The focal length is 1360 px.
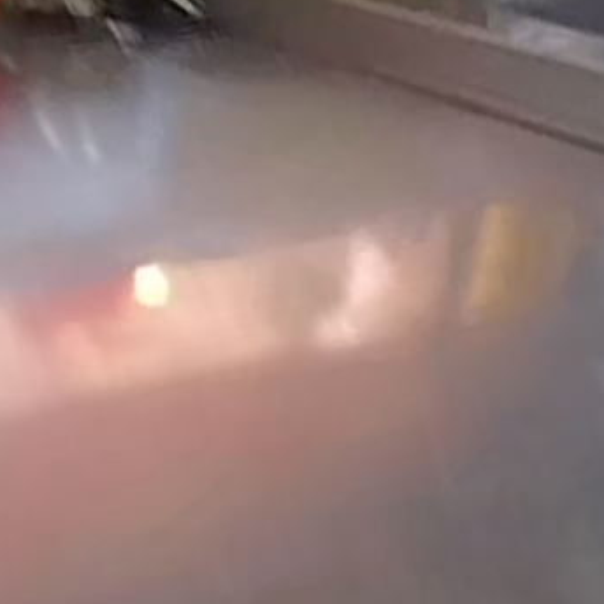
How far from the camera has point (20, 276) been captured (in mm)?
806

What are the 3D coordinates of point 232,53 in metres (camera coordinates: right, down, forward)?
(-0.039, -0.140, 0.766)

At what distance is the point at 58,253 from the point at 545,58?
1.081 feet

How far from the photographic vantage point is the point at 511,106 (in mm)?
631

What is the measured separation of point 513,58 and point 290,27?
0.578 ft

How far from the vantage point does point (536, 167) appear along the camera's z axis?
656 millimetres

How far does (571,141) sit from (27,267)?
34.5 centimetres

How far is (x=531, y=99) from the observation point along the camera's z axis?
2.025ft

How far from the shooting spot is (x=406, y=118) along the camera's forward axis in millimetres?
693

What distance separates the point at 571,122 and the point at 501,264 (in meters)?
0.217

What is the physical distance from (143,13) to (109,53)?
3.2cm

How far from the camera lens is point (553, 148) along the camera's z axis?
2.054ft

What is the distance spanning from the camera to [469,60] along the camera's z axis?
64.2 cm

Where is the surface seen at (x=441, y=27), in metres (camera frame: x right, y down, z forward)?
(0.066, -0.131, 0.658)

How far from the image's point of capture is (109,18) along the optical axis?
2.407ft

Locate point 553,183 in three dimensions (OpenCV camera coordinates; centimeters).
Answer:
(11.9, -5.6, 65.3)

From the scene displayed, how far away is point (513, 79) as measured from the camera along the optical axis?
622mm
